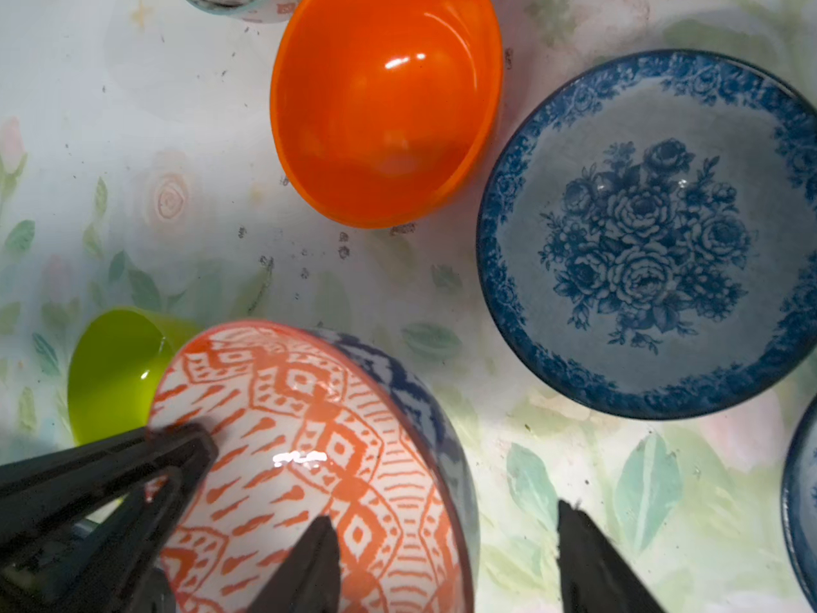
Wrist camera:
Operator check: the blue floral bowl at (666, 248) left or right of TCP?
Right.
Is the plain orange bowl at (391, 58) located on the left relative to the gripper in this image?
Yes.
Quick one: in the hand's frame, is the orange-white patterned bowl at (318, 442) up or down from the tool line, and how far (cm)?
2.6 centimeters down.
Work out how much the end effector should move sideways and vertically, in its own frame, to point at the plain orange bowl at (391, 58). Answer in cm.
2.6 centimeters left / 8.5 centimeters up.
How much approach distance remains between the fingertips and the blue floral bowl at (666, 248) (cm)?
Around 11.1 centimeters.
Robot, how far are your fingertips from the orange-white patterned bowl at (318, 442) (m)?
Around 0.070 meters.
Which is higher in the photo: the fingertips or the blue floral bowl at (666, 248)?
The blue floral bowl at (666, 248).
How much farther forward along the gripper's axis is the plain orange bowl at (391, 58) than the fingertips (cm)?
Around 18.2 centimeters.
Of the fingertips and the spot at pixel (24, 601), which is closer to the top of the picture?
The fingertips.
